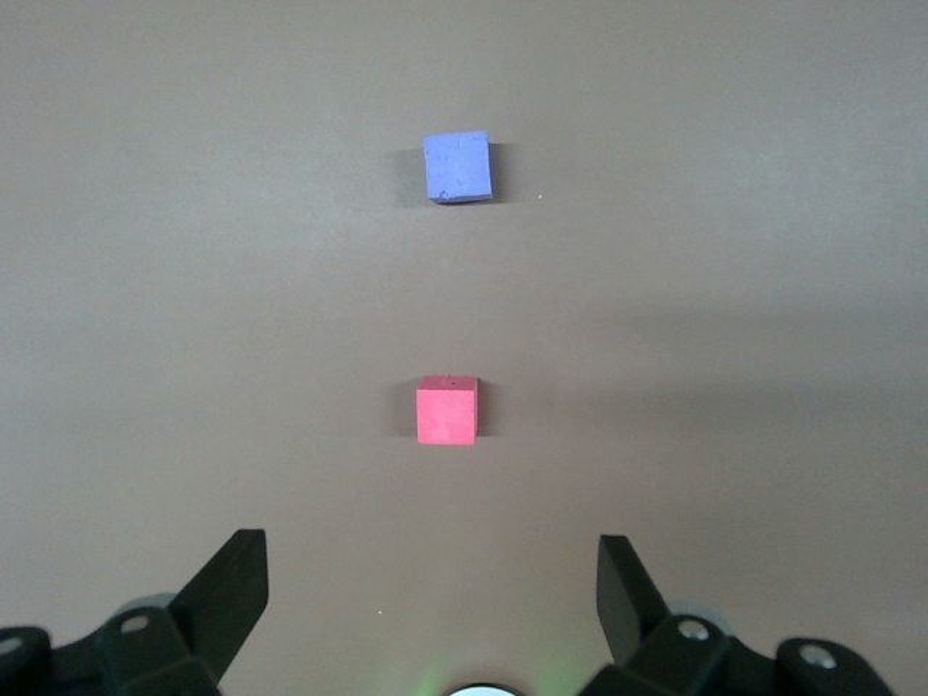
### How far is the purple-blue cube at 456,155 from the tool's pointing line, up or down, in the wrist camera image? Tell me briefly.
Nudge it 21.6 cm up.

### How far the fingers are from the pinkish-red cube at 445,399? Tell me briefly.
The gap is 41.6 cm.

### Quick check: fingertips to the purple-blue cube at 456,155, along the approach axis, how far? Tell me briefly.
38.6 cm in the pointing direction.

